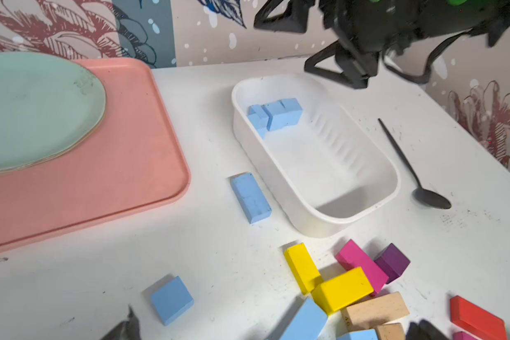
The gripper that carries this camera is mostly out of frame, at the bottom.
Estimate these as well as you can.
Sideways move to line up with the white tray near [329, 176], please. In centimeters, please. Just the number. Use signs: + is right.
8.9
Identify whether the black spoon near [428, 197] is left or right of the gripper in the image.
right
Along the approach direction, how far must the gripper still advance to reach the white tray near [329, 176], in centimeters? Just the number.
31.7
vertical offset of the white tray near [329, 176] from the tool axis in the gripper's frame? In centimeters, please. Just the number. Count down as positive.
10.6
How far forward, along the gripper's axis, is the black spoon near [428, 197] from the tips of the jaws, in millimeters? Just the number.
311
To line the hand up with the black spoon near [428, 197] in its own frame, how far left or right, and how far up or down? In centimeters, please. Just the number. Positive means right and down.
24.6, 13.7
